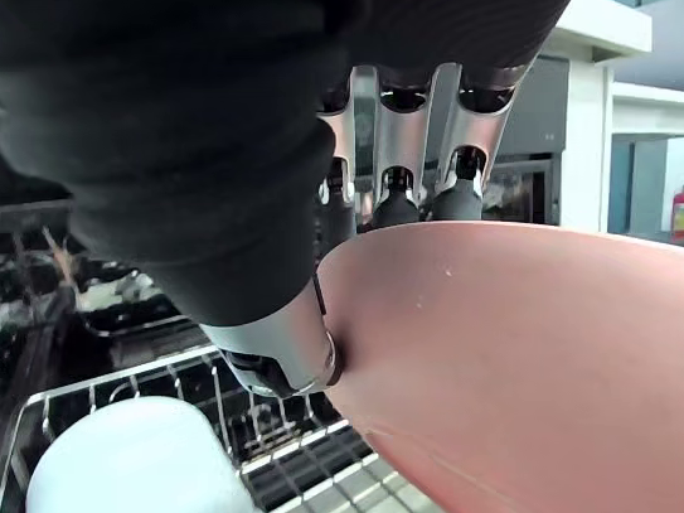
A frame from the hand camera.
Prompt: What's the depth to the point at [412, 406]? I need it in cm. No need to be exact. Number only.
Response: 10

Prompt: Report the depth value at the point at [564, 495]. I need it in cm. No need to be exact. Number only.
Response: 8

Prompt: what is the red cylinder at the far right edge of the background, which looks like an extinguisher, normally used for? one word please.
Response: firefighting

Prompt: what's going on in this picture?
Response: a robot hand with black and silver fingers is gripping a smooth pink piece of dishware above a metal wire rack that has a white item in it.

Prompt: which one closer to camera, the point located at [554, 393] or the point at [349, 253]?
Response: point located at [554, 393]

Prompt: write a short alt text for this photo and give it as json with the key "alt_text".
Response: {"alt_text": "close-up of a robotic hand holding a pink dish over a wire rack"}

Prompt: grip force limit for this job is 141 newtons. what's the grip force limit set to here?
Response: the grip force limit is 141 newtons.

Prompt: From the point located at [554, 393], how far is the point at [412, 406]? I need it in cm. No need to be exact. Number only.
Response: 3

